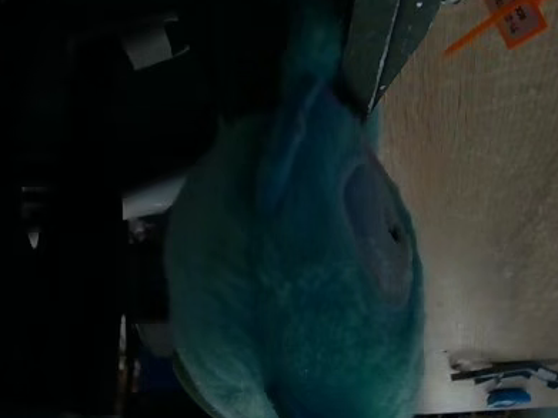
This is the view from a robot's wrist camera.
- Estimate, in the real 3D scene, the distance from the point at (440, 163) to the point at (226, 300). Answer in cm.
- 31.9 centimeters.
- what is distance of the plush at (284, 297) to the camera
Answer in cm.
- 6.5 centimeters.
- Find the depth of the point at (281, 106). Answer in cm.
- 6.8 centimeters.
- What is the direct line distance between the point at (340, 410) and the plush at (284, 297) (cm)?
- 1.6 centimeters.
- I need to know: is the point at (340, 410) nearer the camera than the point at (440, 163) is? Answer yes or no.
- Yes.
- As seen in the photo, which lies farther from the camera: the point at (477, 226) or the point at (226, 300)?
- The point at (477, 226).
- i need the depth for the point at (201, 253)
Answer in cm.
- 7.0 centimeters.
- Checking: how far is the point at (296, 363) from my camera right now (cm)?
- 6.6 centimeters.
